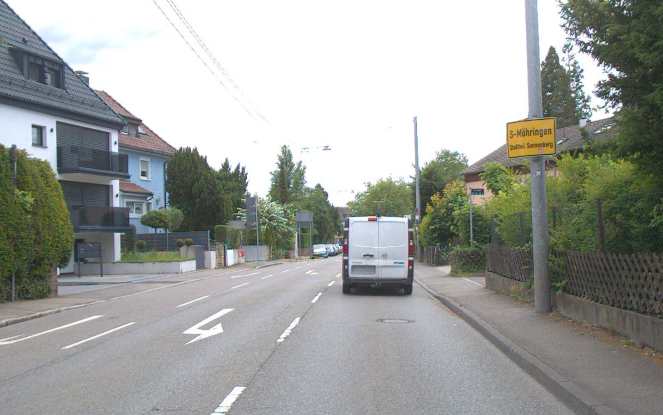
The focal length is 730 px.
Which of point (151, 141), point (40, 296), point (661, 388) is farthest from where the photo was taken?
point (151, 141)

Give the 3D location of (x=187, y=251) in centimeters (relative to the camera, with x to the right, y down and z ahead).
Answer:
(-758, 225, 3925)

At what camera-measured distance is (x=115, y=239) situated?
39.4 metres

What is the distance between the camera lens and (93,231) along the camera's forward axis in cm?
3584

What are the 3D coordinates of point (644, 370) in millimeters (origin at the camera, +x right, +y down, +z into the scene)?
(3078, 1527, 7015)

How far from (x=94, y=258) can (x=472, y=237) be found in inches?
867

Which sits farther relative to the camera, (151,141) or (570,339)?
(151,141)

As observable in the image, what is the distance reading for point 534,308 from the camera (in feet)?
41.0

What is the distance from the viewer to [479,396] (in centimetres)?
668

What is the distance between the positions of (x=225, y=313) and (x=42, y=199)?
7986 millimetres

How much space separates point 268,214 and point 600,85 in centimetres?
5917

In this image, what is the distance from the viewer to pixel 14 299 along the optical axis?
728 inches

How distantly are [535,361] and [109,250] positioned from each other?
34.5 metres

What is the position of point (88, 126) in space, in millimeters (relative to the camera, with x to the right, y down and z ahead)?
(-12106, -3844, 37652)

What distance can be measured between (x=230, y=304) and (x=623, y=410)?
11.4 m

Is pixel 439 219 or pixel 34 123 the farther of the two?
pixel 439 219

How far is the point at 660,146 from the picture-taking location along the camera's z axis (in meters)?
9.23

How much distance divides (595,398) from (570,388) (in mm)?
552

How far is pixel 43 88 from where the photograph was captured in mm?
34933

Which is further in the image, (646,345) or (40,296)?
(40,296)

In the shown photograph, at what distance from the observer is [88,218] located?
37.8 metres

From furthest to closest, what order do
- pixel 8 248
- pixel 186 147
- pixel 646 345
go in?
pixel 186 147 → pixel 8 248 → pixel 646 345

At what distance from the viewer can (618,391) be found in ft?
20.6
